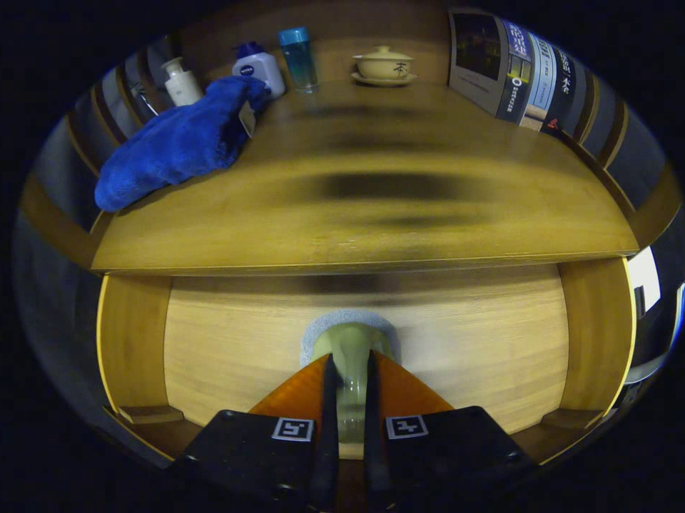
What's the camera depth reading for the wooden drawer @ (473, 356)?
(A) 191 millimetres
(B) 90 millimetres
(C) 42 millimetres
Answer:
A
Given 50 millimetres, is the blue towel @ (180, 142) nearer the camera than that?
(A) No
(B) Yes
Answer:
A
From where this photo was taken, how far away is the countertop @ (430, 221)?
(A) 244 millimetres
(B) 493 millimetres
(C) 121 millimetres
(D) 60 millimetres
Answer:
C
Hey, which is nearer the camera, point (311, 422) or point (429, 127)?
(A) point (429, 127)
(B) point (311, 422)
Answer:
B
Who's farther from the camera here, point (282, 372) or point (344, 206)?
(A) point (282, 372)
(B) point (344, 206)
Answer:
A
